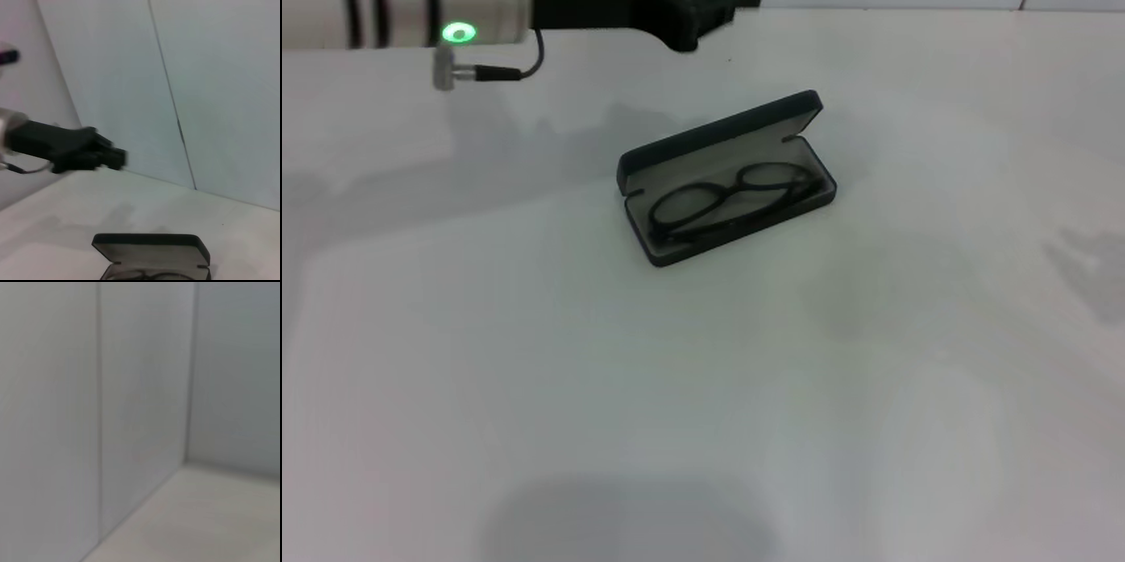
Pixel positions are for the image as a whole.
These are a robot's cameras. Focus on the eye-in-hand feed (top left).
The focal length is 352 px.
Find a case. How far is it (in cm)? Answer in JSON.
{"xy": [150, 245], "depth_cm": 46.4}
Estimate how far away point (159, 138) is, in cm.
74.7
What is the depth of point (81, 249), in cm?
63.4
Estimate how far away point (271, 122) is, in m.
0.531
